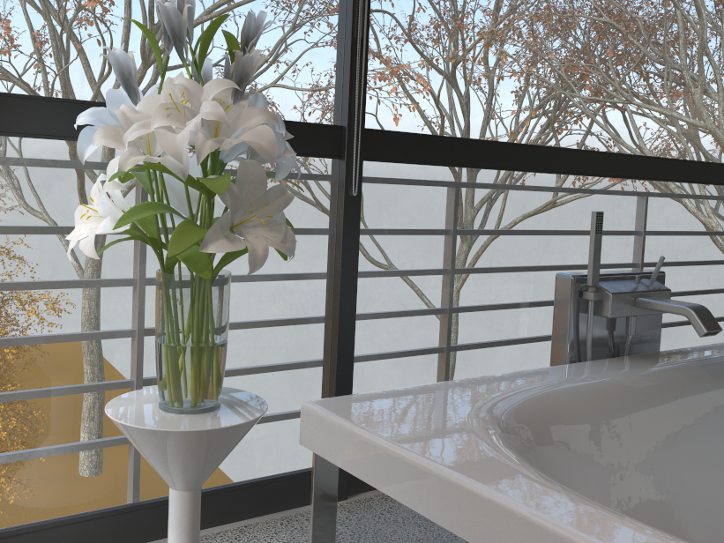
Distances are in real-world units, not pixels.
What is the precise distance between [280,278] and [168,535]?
3620 mm

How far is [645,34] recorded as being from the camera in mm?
14509

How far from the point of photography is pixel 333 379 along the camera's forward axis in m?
2.25

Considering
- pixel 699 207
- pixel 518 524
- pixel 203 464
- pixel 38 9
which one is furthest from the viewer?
pixel 699 207

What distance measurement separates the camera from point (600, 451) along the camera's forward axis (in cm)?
170

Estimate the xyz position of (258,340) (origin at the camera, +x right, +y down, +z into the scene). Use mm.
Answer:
(-441, 295, 3353)

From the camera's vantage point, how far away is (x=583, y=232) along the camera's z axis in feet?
18.2

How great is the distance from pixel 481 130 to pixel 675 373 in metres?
15.2

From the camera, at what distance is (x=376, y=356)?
197 inches

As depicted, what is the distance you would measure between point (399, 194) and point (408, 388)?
81.0 inches

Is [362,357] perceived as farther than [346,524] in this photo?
Yes

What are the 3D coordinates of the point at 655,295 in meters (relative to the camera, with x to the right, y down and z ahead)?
(0.78, 0.06, 2.09)

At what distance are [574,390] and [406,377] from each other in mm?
1855

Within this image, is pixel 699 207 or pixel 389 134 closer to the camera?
pixel 389 134

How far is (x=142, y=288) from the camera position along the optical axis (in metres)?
5.05

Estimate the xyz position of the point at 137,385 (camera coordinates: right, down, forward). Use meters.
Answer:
(-1.43, 0.72, 4.98)

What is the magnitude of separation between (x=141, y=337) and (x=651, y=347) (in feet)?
11.4

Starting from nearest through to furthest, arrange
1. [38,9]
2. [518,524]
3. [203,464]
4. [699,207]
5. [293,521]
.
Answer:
1. [518,524]
2. [203,464]
3. [293,521]
4. [38,9]
5. [699,207]

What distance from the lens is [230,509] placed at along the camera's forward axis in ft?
6.94

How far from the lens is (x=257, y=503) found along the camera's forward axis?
2162mm

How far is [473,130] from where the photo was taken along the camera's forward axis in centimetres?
377

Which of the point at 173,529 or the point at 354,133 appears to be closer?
the point at 173,529

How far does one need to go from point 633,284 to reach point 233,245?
1227 mm
